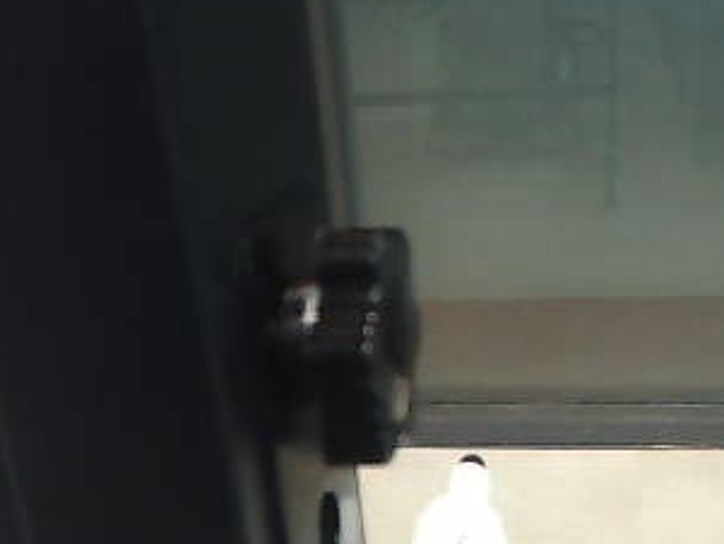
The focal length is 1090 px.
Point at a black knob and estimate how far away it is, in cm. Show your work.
Position in the image: (345, 330)
Edge pixels: (346, 229), (346, 463)
Size in pixels = 463 - 229 = 234 px
Physical size: about 2.1 cm
Distance from the camera = focal length * physical size / size in pixels = 1090 * 2.1 / 234 = 9.8 cm
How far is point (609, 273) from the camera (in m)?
1.792
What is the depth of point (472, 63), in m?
1.668
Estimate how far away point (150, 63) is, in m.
0.074
